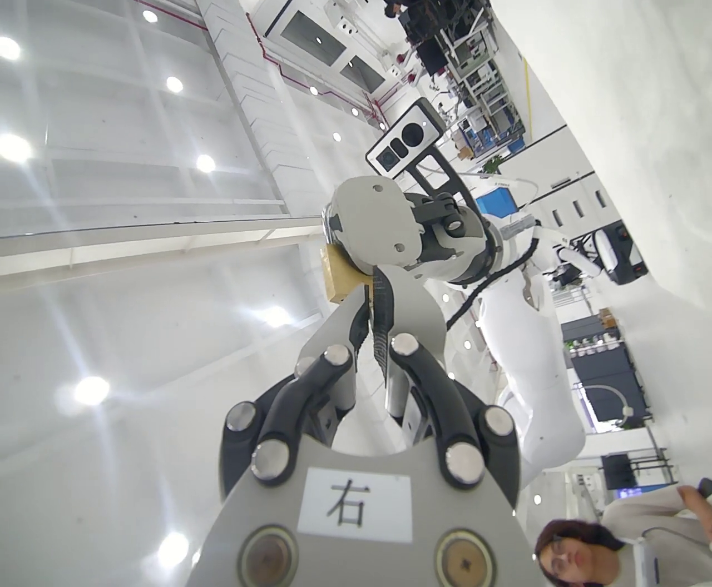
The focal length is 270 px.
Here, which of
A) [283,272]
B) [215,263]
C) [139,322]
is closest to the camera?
[139,322]

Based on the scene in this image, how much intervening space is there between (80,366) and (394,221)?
3078mm

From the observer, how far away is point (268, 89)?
4.207m

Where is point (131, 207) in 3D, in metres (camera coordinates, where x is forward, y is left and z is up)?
(2.712, 2.413, 0.819)

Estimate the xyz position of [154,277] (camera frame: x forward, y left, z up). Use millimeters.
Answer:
(2642, 2070, 63)

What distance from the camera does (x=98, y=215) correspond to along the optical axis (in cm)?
248.7

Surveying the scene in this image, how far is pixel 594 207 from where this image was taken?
163.9 centimetres

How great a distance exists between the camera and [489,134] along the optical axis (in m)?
5.047

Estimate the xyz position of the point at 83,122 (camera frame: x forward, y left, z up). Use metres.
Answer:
(2.587, 2.972, 1.753)

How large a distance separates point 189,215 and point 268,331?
5.563 ft

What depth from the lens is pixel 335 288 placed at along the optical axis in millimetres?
144

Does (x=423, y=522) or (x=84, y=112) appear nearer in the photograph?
(x=423, y=522)

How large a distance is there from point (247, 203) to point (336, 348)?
4.108 m

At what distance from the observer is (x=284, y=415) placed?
0.068 m

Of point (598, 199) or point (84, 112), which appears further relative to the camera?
point (84, 112)

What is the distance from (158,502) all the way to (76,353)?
4.672 feet

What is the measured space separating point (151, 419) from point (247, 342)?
1.159 meters

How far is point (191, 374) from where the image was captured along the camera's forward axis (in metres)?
2.567

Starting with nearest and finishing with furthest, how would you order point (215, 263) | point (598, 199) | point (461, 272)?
1. point (461, 272)
2. point (598, 199)
3. point (215, 263)

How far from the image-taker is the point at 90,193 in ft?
8.167

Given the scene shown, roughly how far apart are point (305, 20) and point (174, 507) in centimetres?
718.1

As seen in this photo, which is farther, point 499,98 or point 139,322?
point 499,98

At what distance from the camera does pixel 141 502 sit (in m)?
1.995
